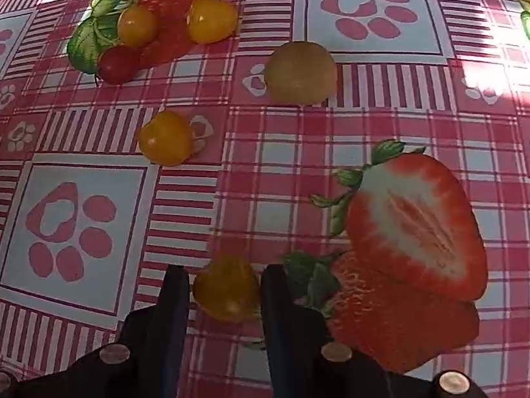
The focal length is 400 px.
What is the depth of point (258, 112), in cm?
16.2
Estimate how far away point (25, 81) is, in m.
0.210
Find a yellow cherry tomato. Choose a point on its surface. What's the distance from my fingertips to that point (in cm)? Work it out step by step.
Where the fingertips would meet: pixel (225, 287), depth ≈ 12.9 cm
Yellow cherry tomato: pixel (166, 138), depth ≈ 14.7 cm
Forward = object depth − fingertip depth = 14.7 − 12.9 = 1.8 cm
Right of the fingertips ≈ -2.2 cm
Down from the fingertips ≈ -5.1 cm
Straight-line distance = √(forward² + right² + down²) = √(1.8² + (-2.2)² + (-5.1)²) = 5.8 cm
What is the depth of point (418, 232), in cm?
12.6
